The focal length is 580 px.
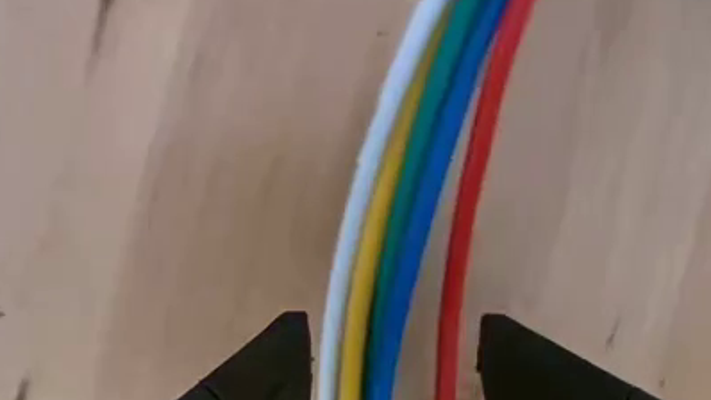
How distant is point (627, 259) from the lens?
0.141 metres

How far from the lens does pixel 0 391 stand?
0.117m

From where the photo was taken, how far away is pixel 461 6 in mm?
120

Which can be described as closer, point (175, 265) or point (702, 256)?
point (175, 265)

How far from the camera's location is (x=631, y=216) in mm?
140

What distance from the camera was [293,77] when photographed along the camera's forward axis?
126mm

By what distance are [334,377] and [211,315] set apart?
0.030 m

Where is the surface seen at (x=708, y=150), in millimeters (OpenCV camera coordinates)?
(87, -12, 143)

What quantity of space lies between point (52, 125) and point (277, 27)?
5.0 cm

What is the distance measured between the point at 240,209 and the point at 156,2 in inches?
1.80

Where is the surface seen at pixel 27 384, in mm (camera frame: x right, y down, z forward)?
(-69, 39, 118)

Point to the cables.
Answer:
[402, 184]

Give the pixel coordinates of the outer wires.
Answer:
[333, 365]

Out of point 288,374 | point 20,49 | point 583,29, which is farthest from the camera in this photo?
point 583,29

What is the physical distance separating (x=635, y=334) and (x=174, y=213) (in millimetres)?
114

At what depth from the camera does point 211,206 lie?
0.407 ft

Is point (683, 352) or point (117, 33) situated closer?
point (117, 33)

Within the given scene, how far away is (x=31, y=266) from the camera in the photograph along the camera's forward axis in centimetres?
11.8

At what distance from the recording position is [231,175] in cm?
12.4
